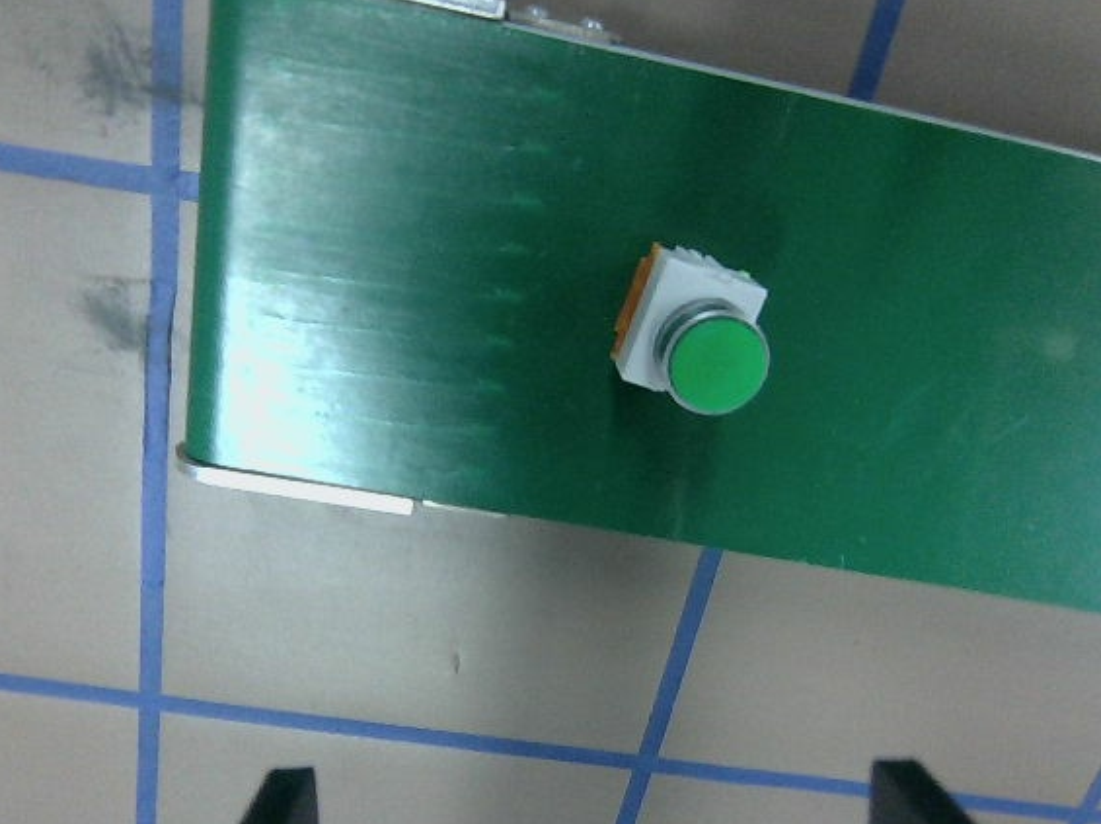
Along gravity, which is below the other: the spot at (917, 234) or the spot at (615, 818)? The spot at (615, 818).
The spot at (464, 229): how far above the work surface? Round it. 0.07 meters.
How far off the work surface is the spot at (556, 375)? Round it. 0.07 meters.
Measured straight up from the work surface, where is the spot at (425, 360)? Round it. 0.07 meters.
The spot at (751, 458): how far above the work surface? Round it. 0.07 meters.
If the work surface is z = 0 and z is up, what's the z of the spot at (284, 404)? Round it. 0.07 meters.
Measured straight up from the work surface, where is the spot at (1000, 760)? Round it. 0.00 meters.
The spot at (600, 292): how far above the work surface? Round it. 0.07 meters.
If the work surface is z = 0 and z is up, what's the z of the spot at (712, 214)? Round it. 0.07 meters.
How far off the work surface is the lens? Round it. 0.34 meters.
